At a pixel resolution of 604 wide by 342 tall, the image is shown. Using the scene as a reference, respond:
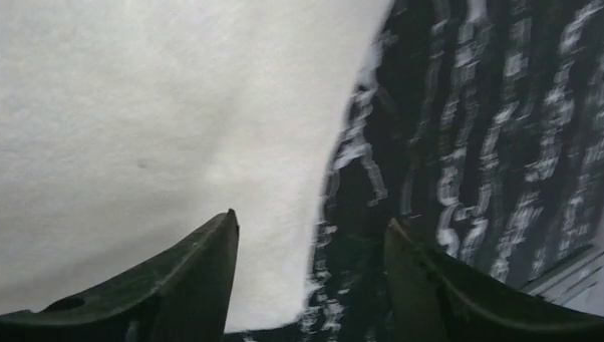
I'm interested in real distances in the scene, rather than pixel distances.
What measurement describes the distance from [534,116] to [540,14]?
8.9cm

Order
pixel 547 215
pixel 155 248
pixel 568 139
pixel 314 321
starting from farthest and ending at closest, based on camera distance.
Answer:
pixel 547 215
pixel 568 139
pixel 314 321
pixel 155 248

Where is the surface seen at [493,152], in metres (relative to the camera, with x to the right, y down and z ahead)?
(0.155, -0.015, 0.345)

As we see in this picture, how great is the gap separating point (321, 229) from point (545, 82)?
252 mm

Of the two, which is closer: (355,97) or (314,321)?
(355,97)

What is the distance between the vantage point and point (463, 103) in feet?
0.98

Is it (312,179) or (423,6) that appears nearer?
(312,179)

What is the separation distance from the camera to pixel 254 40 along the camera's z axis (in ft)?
0.55

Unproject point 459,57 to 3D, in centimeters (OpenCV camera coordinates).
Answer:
(10.2, -7.4, 27.9)

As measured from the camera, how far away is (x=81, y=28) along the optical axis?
5.10 inches

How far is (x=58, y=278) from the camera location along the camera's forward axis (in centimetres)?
14.8

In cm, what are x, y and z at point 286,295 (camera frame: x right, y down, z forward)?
(-0.8, 6.2, 21.7)

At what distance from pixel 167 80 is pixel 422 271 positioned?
0.349 ft

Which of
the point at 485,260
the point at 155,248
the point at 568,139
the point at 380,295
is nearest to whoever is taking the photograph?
the point at 155,248

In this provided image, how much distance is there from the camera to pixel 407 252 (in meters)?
0.11

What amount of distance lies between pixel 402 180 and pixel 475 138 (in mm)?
80

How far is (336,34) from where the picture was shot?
19.3cm

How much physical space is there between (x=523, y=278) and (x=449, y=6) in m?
0.35

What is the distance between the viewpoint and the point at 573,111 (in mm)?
419

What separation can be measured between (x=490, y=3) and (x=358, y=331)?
24.1cm

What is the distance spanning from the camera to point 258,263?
0.20m

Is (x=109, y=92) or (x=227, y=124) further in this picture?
(x=227, y=124)

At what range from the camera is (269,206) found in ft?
0.65
